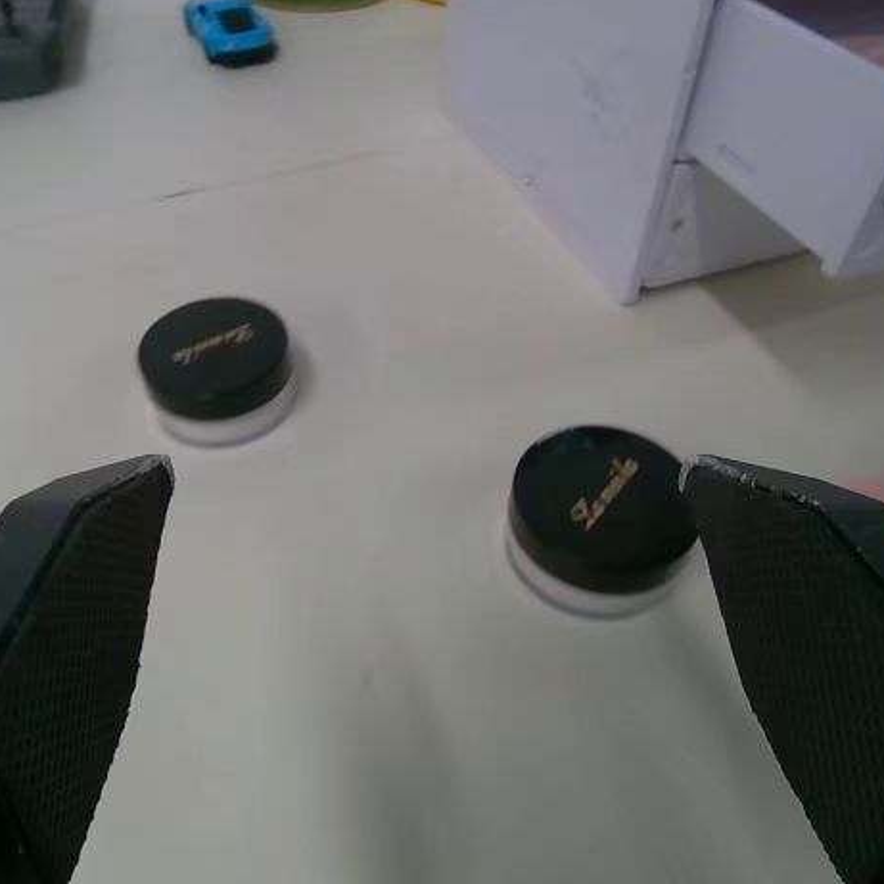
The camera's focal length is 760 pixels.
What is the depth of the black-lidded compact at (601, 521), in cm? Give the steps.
Real size ≈ 5.5 cm
Edge pixels: (601, 426), (601, 616)
Size in the image = 616 - 426 = 190 px
Distance = focal length * real size / size in the image = 760 * 5.5 / 190 = 22.0 cm
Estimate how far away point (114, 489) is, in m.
0.083
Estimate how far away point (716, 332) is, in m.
0.290
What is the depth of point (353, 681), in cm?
20.0
